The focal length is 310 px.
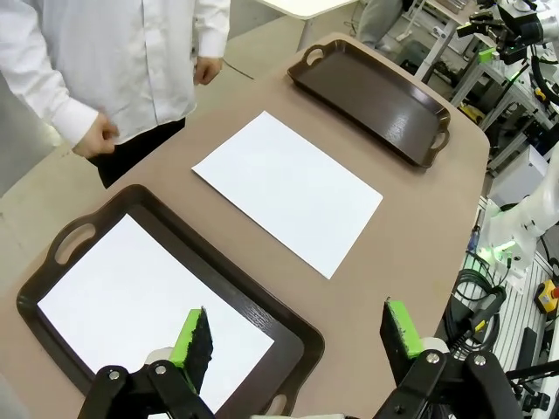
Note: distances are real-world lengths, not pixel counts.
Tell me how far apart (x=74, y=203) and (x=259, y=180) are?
1239 mm

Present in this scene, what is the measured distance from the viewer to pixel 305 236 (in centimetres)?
52.0

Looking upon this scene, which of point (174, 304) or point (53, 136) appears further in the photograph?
point (53, 136)

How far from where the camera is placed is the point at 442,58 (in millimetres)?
2666

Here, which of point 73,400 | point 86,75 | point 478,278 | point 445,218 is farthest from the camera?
point 478,278

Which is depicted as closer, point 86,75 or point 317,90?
point 86,75

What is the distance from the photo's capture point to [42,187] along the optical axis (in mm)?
1292

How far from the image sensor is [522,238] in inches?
27.60

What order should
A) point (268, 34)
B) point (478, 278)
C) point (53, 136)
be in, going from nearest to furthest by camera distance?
point (478, 278)
point (53, 136)
point (268, 34)

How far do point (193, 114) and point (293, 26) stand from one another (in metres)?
1.395

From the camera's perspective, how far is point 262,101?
0.640 metres

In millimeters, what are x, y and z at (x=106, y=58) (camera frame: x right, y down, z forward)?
(-306, -284, 434)

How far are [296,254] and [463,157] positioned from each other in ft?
1.824

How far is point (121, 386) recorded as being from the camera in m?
0.080

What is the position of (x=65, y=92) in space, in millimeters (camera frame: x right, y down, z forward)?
(-366, -220, 410)

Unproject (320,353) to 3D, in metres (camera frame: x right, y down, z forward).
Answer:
(0.054, 0.187, 0.419)

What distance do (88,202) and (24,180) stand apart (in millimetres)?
474

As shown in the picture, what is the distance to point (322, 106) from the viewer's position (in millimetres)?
676

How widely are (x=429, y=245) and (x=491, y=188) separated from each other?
190.5 centimetres

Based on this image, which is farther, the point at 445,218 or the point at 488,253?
the point at 488,253

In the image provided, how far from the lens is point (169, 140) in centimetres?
54.3

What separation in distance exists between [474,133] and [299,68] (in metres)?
0.555

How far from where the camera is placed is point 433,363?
88mm
